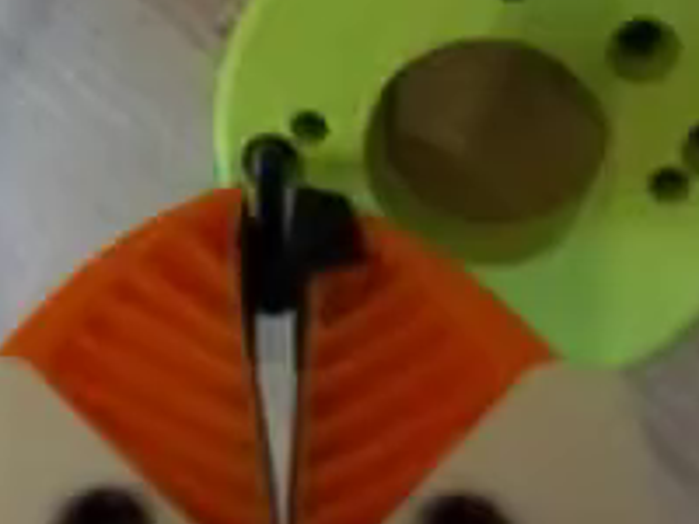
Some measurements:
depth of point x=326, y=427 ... 0.164 m
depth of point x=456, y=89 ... 0.223 m
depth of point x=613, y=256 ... 0.215 m
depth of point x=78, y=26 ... 0.232 m
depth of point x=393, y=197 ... 0.220 m
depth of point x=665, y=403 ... 0.246 m
